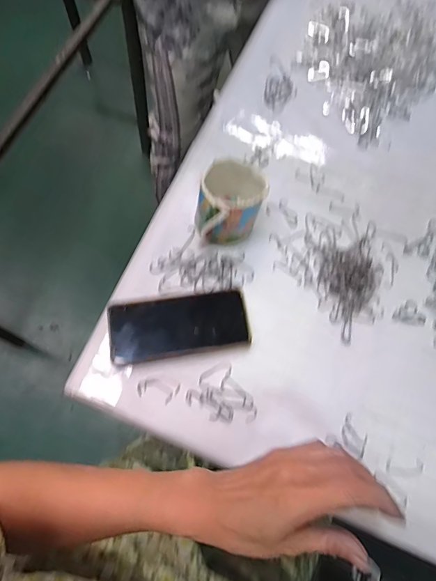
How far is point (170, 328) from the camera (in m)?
0.476
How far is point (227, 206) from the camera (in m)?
0.470
